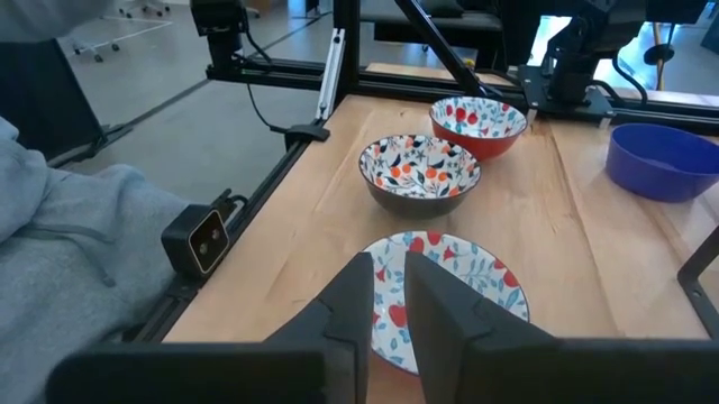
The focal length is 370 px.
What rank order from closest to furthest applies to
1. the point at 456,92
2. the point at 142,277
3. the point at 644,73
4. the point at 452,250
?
the point at 452,250, the point at 142,277, the point at 456,92, the point at 644,73

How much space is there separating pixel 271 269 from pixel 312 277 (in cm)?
3.9

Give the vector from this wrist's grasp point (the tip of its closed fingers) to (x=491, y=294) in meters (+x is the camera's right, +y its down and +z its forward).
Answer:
(0.084, 0.045, 0.147)

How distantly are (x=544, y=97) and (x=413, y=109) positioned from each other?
0.691 ft

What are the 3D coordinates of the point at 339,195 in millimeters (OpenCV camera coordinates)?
(-20, -10, 413)

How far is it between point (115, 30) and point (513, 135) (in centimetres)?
527.3

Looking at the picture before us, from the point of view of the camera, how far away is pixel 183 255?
0.949 ft

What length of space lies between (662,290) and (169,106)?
295.9 centimetres

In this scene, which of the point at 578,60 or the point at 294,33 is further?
the point at 294,33

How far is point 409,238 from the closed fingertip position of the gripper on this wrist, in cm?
17.7

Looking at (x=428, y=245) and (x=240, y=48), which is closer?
(x=428, y=245)

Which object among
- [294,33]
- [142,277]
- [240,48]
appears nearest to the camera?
[142,277]

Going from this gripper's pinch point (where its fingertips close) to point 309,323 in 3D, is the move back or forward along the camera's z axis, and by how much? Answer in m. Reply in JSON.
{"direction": "back", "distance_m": 0.046}

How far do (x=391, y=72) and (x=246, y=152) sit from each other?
5.160ft

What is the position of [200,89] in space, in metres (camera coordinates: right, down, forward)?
(-1.259, -0.926, 2.907)

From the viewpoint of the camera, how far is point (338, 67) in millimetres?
582

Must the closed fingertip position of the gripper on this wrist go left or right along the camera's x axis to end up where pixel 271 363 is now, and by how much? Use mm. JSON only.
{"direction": "left", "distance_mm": 19}

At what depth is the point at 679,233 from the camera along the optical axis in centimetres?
36.8

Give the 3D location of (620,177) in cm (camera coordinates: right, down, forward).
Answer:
(31.3, -3.2, 42.8)

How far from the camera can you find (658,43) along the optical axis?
0.98m

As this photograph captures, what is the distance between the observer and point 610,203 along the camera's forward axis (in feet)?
1.33

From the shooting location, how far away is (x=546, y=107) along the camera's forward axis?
561mm

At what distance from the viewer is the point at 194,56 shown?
359.9 centimetres

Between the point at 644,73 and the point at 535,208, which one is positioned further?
the point at 644,73

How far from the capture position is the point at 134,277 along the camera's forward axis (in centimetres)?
48.7

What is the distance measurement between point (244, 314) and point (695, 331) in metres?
0.35

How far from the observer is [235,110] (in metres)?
2.57
